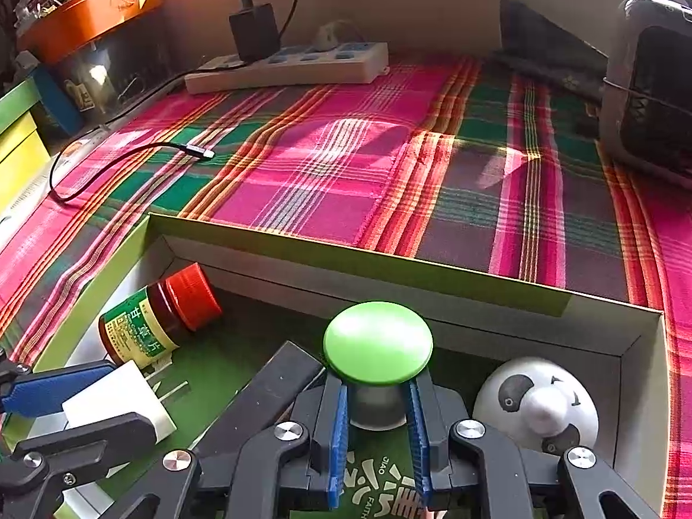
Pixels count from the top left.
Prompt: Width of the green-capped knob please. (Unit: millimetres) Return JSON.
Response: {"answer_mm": 33}

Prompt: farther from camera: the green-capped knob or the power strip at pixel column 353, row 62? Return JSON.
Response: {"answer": "power strip"}

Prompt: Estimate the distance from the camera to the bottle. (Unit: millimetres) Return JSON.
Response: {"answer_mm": 132}

